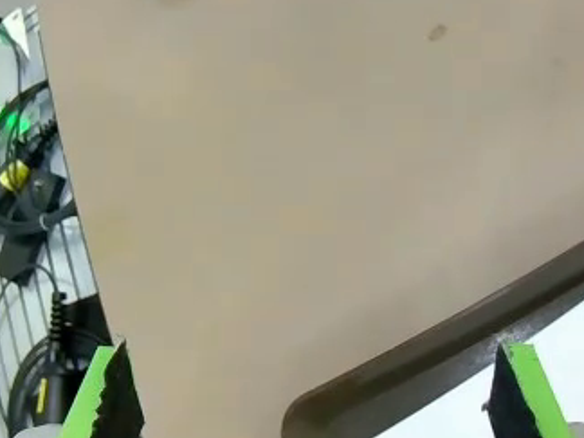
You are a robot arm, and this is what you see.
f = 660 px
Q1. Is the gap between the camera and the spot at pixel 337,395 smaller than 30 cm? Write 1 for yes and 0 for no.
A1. 0

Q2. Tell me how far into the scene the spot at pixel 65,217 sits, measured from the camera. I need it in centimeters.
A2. 67.7

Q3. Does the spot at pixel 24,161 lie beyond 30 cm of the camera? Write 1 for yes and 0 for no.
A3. 1

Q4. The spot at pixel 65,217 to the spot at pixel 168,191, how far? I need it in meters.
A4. 0.207

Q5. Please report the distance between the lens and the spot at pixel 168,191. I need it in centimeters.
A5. 52.8

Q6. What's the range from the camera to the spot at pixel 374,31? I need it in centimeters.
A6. 47.1

